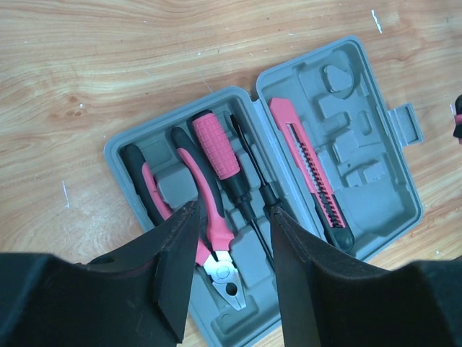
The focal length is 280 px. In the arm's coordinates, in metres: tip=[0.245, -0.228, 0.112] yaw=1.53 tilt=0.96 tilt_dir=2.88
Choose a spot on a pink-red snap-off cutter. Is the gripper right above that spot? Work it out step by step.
Pink-red snap-off cutter: pixel (310, 170)
Where the gripper would land: (205, 203)
Gap right in the image ≈ 0.098 m
Gap up in the image ≈ 0.031 m
Image right, in the arm's axes = (cos(yaw), sin(yaw)) = (cos(1.53), sin(1.53)) = (0.041, 0.999)
Image up, in the arm's axes = (-sin(yaw), cos(yaw)) = (-0.999, 0.041)
Move = gap right × image right + gap up × image up = 0.098 × (0.041, 0.999) + 0.031 × (-0.999, 0.041) = (-0.027, 0.099) m
Target = tip + move = (0.245, -0.228) + (-0.027, 0.099) = (0.218, -0.129) m
Length of the move = √((-0.027)² + 0.099²) = 0.103 m
Lined up (within 0.02 m)? 0.103 ≥ 0.02, so no
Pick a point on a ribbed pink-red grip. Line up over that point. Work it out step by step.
Ribbed pink-red grip: pixel (216, 148)
Where the gripper would land: (205, 203)
Gap right in the image ≈ 0.007 m
Gap up in the image ≈ 0.043 m
Image right, in the arm's axes = (cos(yaw), sin(yaw)) = (cos(1.53), sin(1.53)) = (0.041, 0.999)
Image up, in the arm's axes = (-sin(yaw), cos(yaw)) = (-0.999, 0.041)
Move = gap right × image right + gap up × image up = 0.007 × (0.041, 0.999) + 0.043 × (-0.999, 0.041) = (-0.043, 0.009) m
Target = tip + move = (0.245, -0.228) + (-0.043, 0.009) = (0.202, -0.219) m
Length of the move = √((-0.043)² + 0.009²) = 0.044 m
Lined up before moving (within 0.02 m)? 0.044 ≥ 0.02, so no
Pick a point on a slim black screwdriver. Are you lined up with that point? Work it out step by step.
Slim black screwdriver: pixel (270, 194)
Where the gripper would land: (205, 203)
Gap right in the image ≈ 0.058 m
Gap up in the image ≈ 0.008 m
Image right, in the arm's axes = (cos(yaw), sin(yaw)) = (cos(1.53), sin(1.53)) = (0.041, 0.999)
Image up, in the arm's axes = (-sin(yaw), cos(yaw)) = (-0.999, 0.041)
Move = gap right × image right + gap up × image up = 0.058 × (0.041, 0.999) + 0.008 × (-0.999, 0.041) = (-0.006, 0.058) m
Target = tip + move = (0.245, -0.228) + (-0.006, 0.058) = (0.239, -0.170) m
Length of the move = √((-0.006)² + 0.058²) = 0.058 m
Lined up (within 0.02 m)? 0.058 ≥ 0.02, so no
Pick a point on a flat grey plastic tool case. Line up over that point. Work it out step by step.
Flat grey plastic tool case: pixel (375, 189)
Where the gripper would land: (205, 203)
Gap right in the image ≈ 0.184 m
Gap up in the image ≈ 0.014 m
Image right, in the arm's axes = (cos(yaw), sin(yaw)) = (cos(1.53), sin(1.53)) = (0.041, 0.999)
Image up, in the arm's axes = (-sin(yaw), cos(yaw)) = (-0.999, 0.041)
Move = gap right × image right + gap up × image up = 0.184 × (0.041, 0.999) + 0.014 × (-0.999, 0.041) = (-0.006, 0.184) m
Target = tip + move = (0.245, -0.228) + (-0.006, 0.184) = (0.239, -0.044) m
Length of the move = √((-0.006)² + 0.184²) = 0.184 m
Lined up before moving (within 0.02 m)? 0.184 ≥ 0.02, so no
